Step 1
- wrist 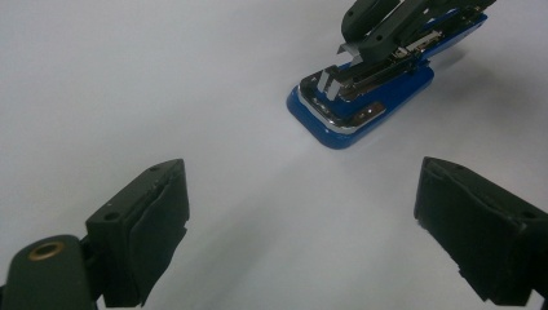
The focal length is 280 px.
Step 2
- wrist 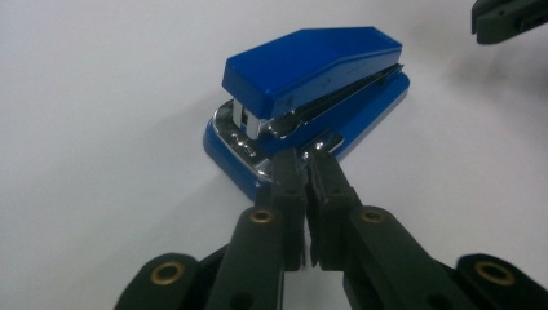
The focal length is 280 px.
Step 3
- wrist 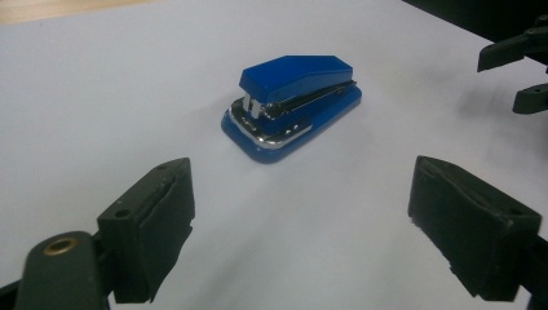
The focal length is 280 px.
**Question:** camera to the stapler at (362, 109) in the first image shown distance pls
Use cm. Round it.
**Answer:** 19 cm from the camera.

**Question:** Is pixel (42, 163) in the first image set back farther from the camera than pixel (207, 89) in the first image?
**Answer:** no

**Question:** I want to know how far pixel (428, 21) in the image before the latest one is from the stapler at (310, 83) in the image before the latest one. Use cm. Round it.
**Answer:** approx 23 cm

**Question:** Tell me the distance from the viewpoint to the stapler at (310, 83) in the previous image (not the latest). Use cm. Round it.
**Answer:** I'd say 10 cm.

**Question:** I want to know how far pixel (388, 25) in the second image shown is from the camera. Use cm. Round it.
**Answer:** That's 24 cm.

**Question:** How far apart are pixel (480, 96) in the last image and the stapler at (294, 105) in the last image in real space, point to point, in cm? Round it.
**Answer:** I get 26 cm.

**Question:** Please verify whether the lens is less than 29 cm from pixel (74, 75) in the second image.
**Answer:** yes

